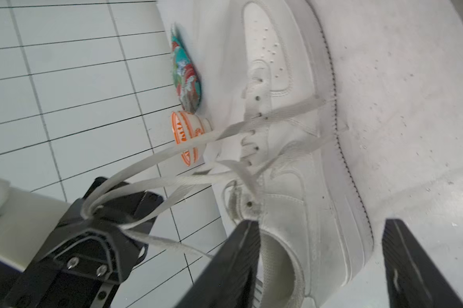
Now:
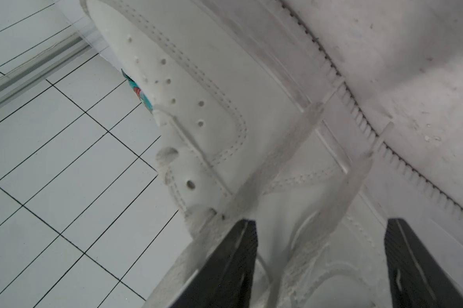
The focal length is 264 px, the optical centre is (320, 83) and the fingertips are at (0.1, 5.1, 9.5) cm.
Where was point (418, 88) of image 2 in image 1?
[366, 116]
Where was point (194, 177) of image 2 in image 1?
[261, 96]
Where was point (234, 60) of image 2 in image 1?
[301, 62]
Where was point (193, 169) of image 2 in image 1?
[262, 92]
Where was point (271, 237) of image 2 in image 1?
[278, 140]
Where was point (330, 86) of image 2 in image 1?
[330, 97]
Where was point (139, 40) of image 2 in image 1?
[270, 32]
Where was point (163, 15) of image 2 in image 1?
[285, 30]
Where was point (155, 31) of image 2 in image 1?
[279, 33]
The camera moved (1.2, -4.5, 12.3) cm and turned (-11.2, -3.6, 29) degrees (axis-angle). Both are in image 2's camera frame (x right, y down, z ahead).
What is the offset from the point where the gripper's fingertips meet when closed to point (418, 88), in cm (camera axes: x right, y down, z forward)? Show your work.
Same point in image 1: (366, 116)
Lens distortion: small
With the camera's turn undone = (366, 116) rotated by (11.2, 3.6, -29) degrees = (380, 35)
Parallax in y = 35 - 88 = -53 px
Pixels from centre = 35 - 83 = -48 px
Depth = (focal length × move down - pixels from centre × move ahead) / parallax = (264 × (-4.5) - (-48) × 12.3) / (-53) = (-1188 - (-590.4)) / (-53) = -597.6 / (-53) = 11.3 cm
Right of the camera = (x - centre x) × depth / focal length = (418 - 320) × 11.3 / 264 = 4.2 cm
Down from the camera = (y - centre y) × depth / focal length = (88 - 83) × 11.3 / 264 = 0.2 cm
From the fingertips = (right, down, depth) - fingertips = (4.2, 0.2, 11.3) - (0.1, 5.1, 9.5) = (4.1, -4.9, 1.8) cm
Would closing now pinch that exact spot? no
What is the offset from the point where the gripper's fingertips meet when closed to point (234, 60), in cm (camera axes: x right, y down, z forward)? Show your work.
Same point in image 1: (301, 62)
Lens distortion: small
With the camera's turn undone = (301, 62) rotated by (11.2, 3.6, -29) degrees = (296, 19)
Parallax in x = 296 - 234 = 62 px
Pixels from centre = 296 - 320 = -24 px
Depth = (focal length × move right - pixels from centre × move ahead) / parallax = (264 × 1.2 - (-24) × 12.3) / 62 = (316.8 - (-295.2)) / 62 = 612 / 62 = 9.9 cm
Right of the camera = (x - centre x) × depth / focal length = (234 - 320) × 9.9 / 264 = -3.2 cm
Down from the camera = (y - centre y) × depth / focal length = (60 - 83) × 9.9 / 264 = -0.9 cm
From the fingertips = (right, down, depth) - fingertips = (-3.2, -0.9, 9.9) - (0.1, 5.1, 9.5) = (-3.3, -6.0, 0.4) cm
Would closing now pinch that exact spot? no
